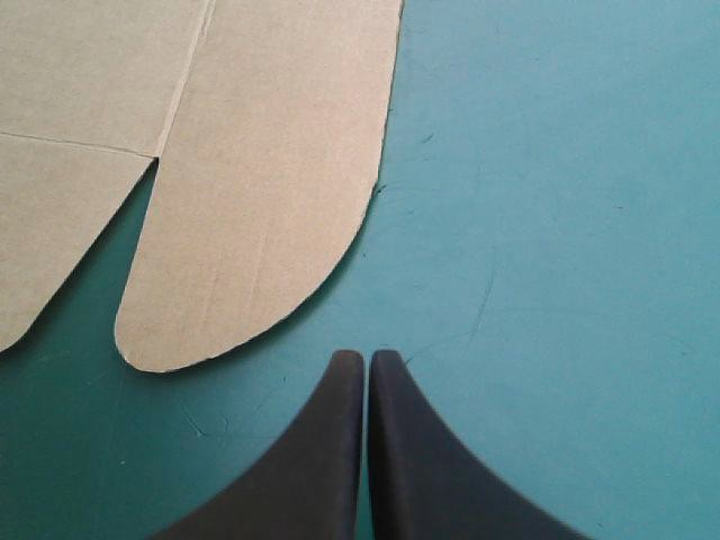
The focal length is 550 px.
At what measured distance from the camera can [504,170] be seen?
0.22m

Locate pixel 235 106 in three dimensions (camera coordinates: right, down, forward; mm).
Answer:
(-54, -60, 243)

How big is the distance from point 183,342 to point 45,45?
0.537 ft

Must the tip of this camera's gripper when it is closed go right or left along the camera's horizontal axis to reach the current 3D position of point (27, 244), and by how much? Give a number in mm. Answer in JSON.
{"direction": "left", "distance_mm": 129}

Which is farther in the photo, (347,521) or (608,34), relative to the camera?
(608,34)

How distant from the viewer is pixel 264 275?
0.21 m

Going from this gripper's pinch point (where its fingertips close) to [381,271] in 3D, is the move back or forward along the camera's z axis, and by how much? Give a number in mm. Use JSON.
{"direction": "forward", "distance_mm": 83}

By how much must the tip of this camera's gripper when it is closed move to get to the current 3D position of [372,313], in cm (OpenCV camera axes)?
(0.4, -0.7, 7.6)

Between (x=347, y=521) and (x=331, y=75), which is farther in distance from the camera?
(x=331, y=75)

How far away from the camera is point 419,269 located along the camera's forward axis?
204mm

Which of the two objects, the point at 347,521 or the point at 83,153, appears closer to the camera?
the point at 347,521

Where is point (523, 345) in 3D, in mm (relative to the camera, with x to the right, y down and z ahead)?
(56, 35, 189)

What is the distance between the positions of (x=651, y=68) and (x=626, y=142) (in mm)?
42

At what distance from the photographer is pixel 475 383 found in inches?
7.40

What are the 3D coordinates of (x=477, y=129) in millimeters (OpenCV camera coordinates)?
(49, -47, 231)

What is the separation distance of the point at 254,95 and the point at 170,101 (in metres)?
0.04

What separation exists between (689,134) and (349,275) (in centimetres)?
14.7

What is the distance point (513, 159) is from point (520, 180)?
0.01 metres

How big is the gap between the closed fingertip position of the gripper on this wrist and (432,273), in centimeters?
8.8

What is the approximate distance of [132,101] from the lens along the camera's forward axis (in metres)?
0.24

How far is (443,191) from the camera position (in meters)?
0.22

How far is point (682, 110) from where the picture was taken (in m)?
0.23

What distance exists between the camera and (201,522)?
61 mm

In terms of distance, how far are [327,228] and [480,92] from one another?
91 millimetres

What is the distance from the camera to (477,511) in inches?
2.55
